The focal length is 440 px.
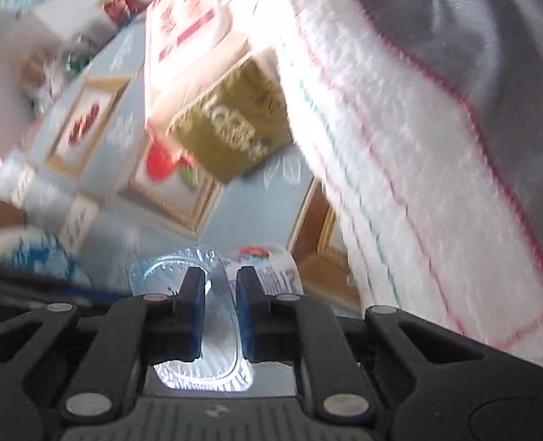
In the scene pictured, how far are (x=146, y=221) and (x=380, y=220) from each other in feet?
0.71

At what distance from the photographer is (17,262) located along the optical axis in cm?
30.0

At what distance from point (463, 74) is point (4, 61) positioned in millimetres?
2201

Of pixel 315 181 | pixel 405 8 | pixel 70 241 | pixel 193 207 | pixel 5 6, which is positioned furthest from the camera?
pixel 5 6

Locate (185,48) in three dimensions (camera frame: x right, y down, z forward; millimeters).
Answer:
(-59, -120, 285)

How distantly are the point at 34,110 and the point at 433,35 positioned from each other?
204.0cm

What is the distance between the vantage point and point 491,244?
128 millimetres

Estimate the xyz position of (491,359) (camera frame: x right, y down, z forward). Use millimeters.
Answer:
(40, 25, 69)

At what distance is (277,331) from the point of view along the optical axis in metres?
0.09

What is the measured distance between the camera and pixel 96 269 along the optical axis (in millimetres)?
342

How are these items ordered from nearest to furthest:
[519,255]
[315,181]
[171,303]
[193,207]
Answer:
[171,303], [519,255], [315,181], [193,207]

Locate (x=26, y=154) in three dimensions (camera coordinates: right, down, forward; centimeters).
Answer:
(-36.3, -9.3, 57.1)

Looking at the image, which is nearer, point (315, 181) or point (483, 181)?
point (483, 181)

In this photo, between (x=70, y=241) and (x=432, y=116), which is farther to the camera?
(x=70, y=241)

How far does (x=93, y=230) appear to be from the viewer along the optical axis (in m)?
0.37

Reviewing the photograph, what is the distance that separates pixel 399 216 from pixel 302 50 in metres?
0.10

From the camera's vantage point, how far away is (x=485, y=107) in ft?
0.47

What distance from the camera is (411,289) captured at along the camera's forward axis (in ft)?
0.46

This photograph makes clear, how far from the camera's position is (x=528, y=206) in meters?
0.13

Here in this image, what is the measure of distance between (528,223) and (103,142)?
396 mm

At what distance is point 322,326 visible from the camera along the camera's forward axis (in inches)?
3.39

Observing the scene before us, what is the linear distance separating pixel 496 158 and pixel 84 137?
1.424 feet

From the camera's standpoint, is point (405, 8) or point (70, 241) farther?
point (70, 241)
